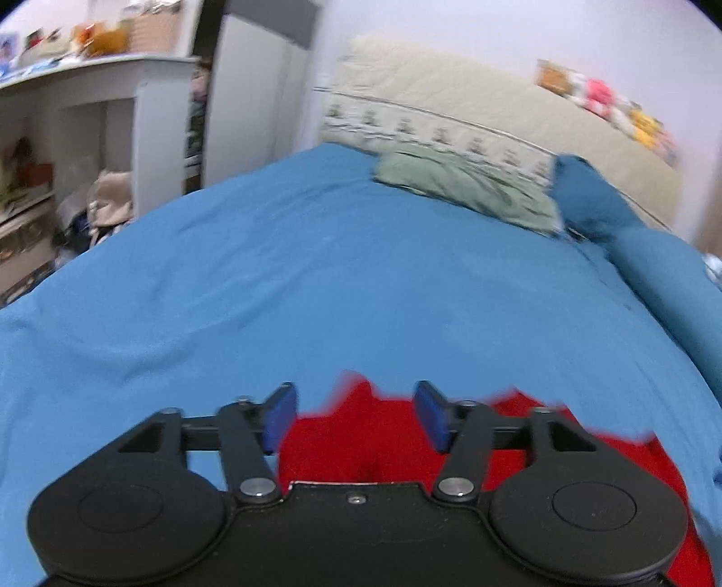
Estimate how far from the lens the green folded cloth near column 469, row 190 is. I'd say 94.6 centimeters.
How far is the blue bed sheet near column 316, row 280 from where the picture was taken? It's 41.8 centimeters away.
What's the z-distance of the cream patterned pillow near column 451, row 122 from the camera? That's 118.8 centimeters.
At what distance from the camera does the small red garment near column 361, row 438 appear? 24.0 centimeters, roughly.
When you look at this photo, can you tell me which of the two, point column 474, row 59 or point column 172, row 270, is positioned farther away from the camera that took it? Point column 474, row 59 lies farther out.
